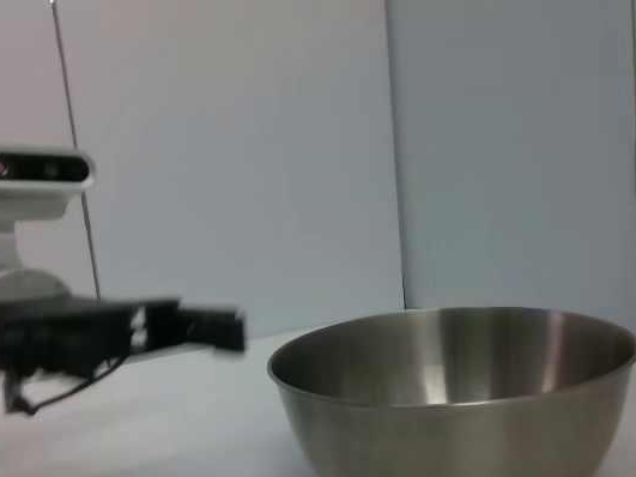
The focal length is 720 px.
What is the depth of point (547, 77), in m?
0.74
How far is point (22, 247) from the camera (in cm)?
81.2
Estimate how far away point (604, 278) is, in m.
0.72
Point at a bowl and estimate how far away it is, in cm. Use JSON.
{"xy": [456, 418], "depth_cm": 34.7}
